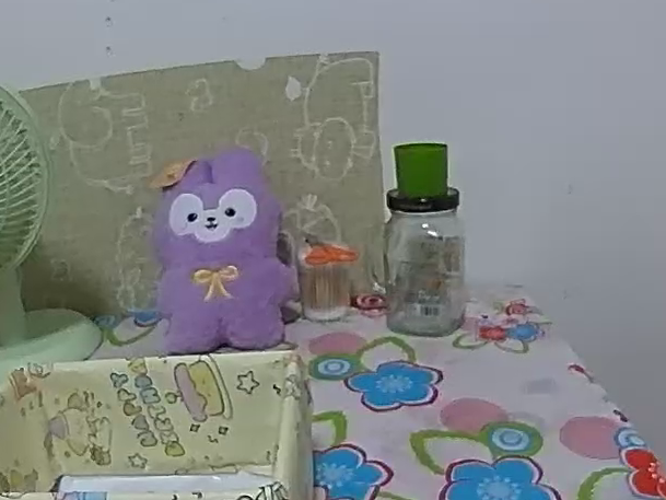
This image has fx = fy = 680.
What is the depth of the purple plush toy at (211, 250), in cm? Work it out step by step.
Real size ~ 12.6 cm
Endpoints: (157, 254), (277, 246)
Apparent size = sqrt((277 - 157)**2 + (254 - 246)**2) = 120 px
Distance from the camera = focal length * real size / apparent size = 680 * 12.6 / 120 = 71.4 cm
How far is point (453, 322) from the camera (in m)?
0.679
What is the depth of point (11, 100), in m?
0.519
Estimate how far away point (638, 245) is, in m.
0.803
